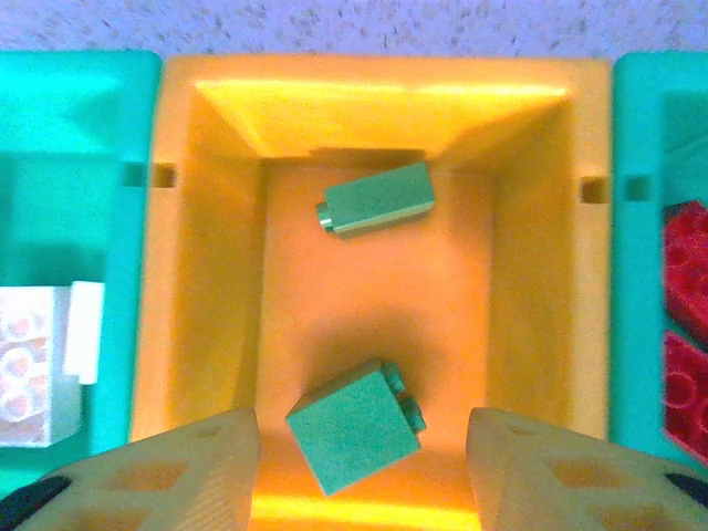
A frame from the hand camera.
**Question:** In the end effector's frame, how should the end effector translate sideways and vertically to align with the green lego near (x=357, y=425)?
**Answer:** 0.1 cm left, 4.4 cm down.

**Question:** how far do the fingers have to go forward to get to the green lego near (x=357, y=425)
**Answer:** Around 4.4 cm.

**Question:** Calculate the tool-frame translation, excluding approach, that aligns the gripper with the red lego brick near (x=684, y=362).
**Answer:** 11.9 cm right, 2.8 cm down.

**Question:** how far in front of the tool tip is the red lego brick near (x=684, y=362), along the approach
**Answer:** Around 5.8 cm.

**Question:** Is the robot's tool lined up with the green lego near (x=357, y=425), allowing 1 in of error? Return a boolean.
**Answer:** False

